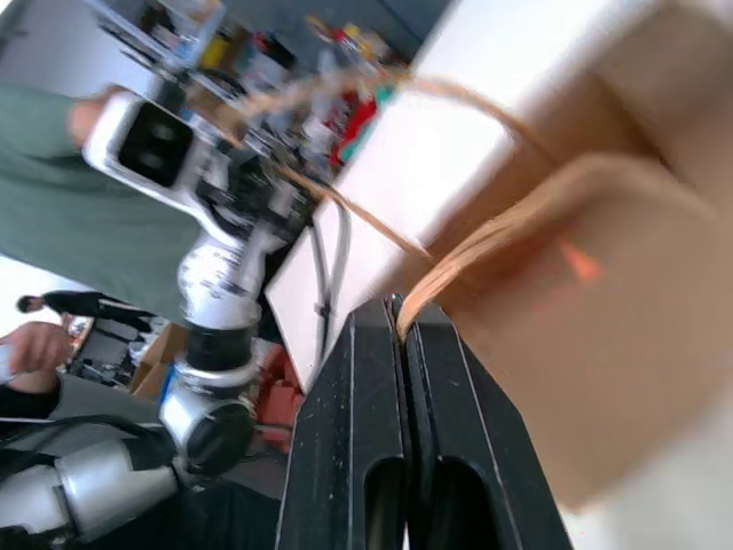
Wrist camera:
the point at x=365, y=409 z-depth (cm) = 6.1
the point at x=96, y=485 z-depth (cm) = 32.9
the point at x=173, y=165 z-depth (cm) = 24.7
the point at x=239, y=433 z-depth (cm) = 34.5
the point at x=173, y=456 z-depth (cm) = 34.7
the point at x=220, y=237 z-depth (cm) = 29.8
